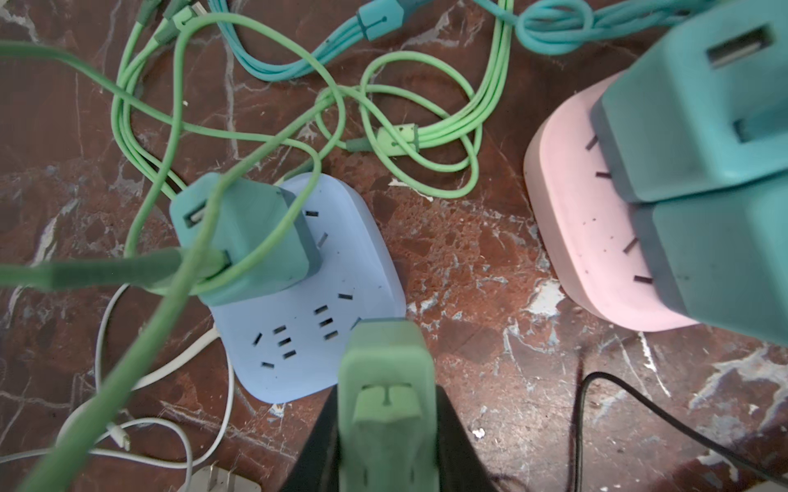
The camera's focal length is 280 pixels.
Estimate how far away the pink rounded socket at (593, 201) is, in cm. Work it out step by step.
Actual span ≈ 9.1 cm
Opposite edges: (562, 103), (635, 329)
Span in the image = √((635 − 562)² + (329 − 103)²) = 237 px
Distance = focal length × actual span ÷ span in the image = 280 × 9.1 ÷ 237 = 10.8 cm
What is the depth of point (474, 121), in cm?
14.4
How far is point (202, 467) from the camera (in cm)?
19.0
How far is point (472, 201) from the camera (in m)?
0.152
